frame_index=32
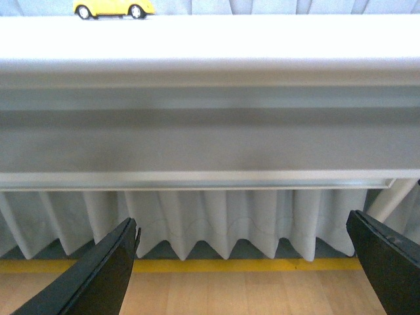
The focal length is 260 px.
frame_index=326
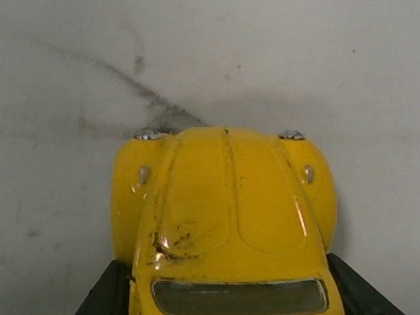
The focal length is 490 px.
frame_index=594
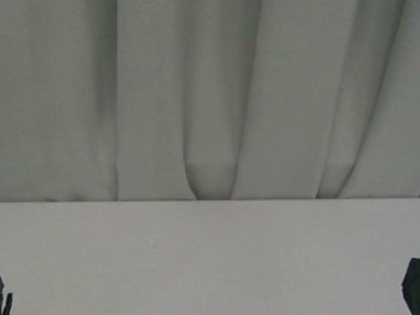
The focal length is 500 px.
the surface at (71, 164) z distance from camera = 500 mm.
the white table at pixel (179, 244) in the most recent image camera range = 491 mm.
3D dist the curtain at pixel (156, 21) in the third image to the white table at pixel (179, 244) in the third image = 215 mm.
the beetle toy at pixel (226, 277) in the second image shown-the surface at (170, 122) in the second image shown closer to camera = The beetle toy at pixel (226, 277) in the second image shown.
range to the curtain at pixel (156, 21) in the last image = 412 mm.
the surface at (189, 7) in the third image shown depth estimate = 422 mm.
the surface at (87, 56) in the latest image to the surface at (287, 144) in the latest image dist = 211 mm.
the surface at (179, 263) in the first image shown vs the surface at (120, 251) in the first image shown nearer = The surface at (120, 251) in the first image shown.
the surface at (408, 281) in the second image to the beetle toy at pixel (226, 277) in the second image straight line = 63 mm.
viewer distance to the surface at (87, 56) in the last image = 434 mm.
